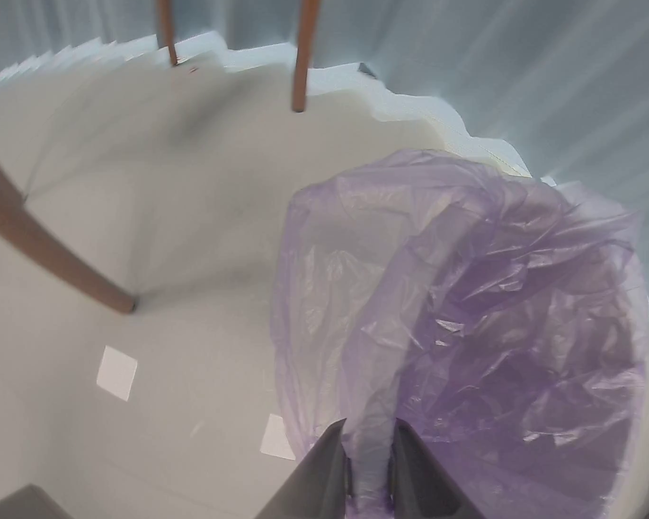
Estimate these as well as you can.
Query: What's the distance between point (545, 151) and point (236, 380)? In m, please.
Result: Looks like 0.767 m.
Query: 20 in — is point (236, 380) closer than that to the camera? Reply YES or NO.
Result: YES
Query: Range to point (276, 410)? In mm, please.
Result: Point (276, 410) sits about 252 mm away.
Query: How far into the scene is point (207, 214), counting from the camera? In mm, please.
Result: Estimated at 330 mm.
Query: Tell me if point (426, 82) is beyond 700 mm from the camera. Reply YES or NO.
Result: NO
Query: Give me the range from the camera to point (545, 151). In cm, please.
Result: Its depth is about 42.9 cm.
